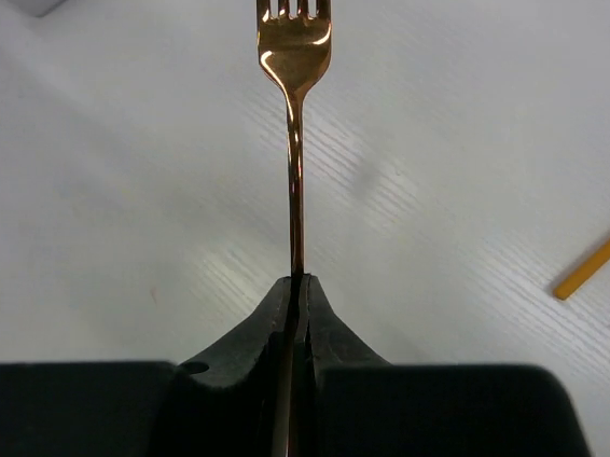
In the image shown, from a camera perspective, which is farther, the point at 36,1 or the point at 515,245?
the point at 36,1

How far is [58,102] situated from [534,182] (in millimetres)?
315

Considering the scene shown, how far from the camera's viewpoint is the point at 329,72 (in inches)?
10.24

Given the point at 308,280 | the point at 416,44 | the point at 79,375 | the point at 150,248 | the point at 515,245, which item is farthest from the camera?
the point at 150,248

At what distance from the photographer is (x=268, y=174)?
26.4 cm

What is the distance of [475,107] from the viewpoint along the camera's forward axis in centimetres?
24.0

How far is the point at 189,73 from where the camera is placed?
0.281m

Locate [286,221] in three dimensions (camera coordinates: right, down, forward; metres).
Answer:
(-0.011, -0.004, 0.259)

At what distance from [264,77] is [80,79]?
0.136 m

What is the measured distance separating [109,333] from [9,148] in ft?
0.509

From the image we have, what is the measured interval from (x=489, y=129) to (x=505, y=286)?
8.8 cm

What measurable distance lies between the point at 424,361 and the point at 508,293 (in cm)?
5.9

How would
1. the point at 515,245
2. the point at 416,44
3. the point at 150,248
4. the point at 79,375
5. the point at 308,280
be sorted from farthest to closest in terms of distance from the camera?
the point at 150,248 > the point at 416,44 > the point at 515,245 > the point at 308,280 > the point at 79,375

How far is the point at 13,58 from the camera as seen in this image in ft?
1.028

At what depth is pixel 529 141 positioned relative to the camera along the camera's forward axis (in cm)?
23.2

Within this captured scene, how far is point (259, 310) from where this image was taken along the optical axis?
10.8 centimetres

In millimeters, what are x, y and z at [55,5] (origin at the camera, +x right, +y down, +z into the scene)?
(-178, -159, 305)

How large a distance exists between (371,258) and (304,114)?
0.096 meters

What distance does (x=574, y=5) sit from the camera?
0.232 metres

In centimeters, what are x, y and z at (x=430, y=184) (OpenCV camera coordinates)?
(7.2, -2.5, 24.2)

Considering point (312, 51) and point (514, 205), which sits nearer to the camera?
point (312, 51)

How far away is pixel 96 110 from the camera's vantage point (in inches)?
11.59

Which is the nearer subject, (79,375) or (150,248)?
(79,375)
